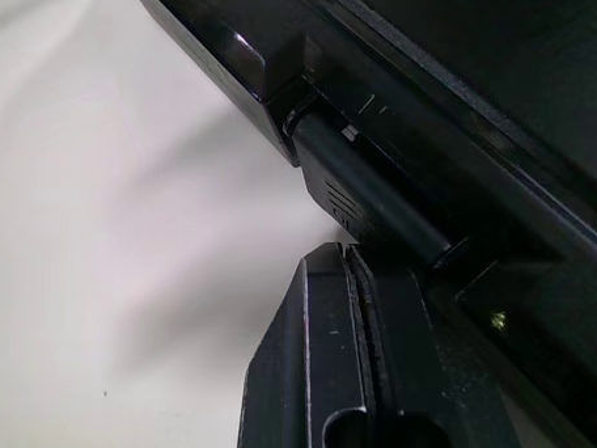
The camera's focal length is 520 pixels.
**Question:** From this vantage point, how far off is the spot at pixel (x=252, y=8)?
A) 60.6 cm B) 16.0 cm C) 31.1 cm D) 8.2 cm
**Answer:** D) 8.2 cm

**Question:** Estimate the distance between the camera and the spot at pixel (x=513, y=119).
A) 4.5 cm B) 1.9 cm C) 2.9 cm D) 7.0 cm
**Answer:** D) 7.0 cm

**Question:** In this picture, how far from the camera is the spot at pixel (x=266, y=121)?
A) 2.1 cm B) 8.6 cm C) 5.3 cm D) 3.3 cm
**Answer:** B) 8.6 cm

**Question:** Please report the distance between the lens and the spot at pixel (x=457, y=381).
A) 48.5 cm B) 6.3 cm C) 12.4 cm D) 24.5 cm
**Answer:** B) 6.3 cm

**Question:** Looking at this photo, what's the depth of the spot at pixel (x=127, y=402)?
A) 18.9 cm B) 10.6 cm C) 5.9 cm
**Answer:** B) 10.6 cm

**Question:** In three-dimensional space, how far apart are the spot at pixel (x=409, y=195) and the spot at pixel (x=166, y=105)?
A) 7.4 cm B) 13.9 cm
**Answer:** A) 7.4 cm

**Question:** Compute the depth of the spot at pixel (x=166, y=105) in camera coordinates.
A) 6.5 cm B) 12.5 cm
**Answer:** B) 12.5 cm

